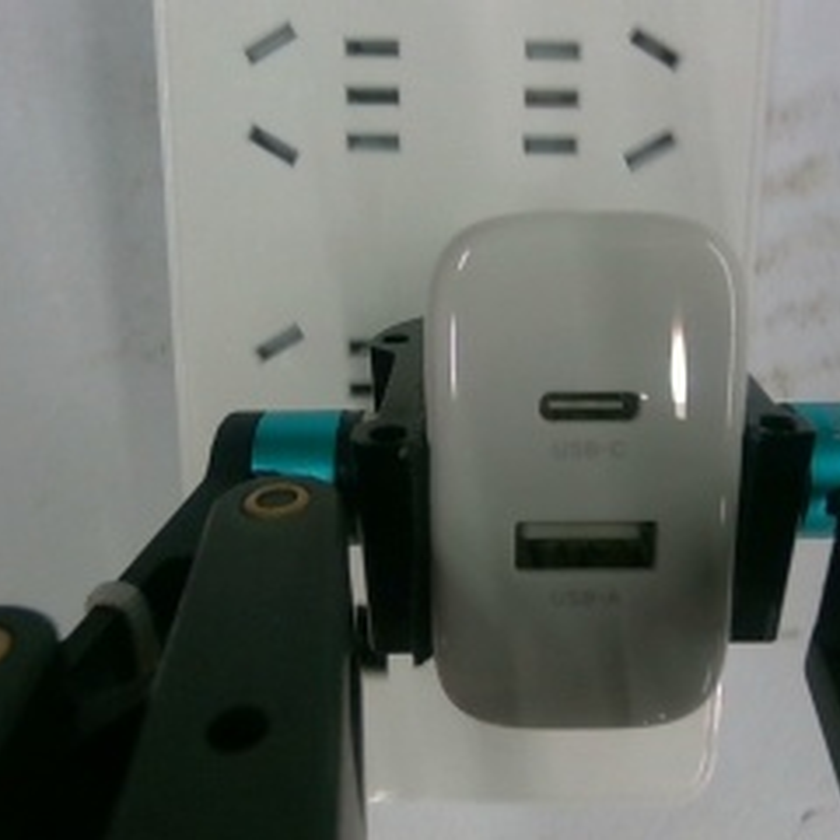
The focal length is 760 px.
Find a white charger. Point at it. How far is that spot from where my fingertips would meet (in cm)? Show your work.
Where the fingertips would meet: at (549, 463), depth ≈ 11.2 cm
White charger: at (586, 376), depth ≈ 8.3 cm
Ahead = object depth - fingertip depth = 8.3 - 11.2 = -2.9 cm
Right of the fingertips ≈ 0.2 cm
Down from the fingertips ≈ -1.1 cm
Distance = sqrt(ahead^2 + right^2 + down^2) = sqrt((-2.9)^2 + 0.2^2 + (-1.1)^2) = 3.1 cm
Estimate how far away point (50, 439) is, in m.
0.147
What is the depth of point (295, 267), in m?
0.111
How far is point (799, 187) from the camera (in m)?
0.137
